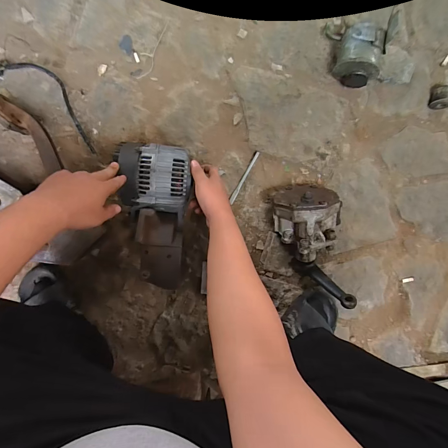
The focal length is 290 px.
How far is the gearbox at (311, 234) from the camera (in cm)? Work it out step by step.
Edges: (326, 187), (344, 308)
Actual size: about 27.0 cm
Size in pixels = sqrt((344 - 326)^2 + (308 - 187)^2) = 122 px
Depth = focal length * actual size / size in pixels = 290 * 27.0 / 122 = 64.2 cm
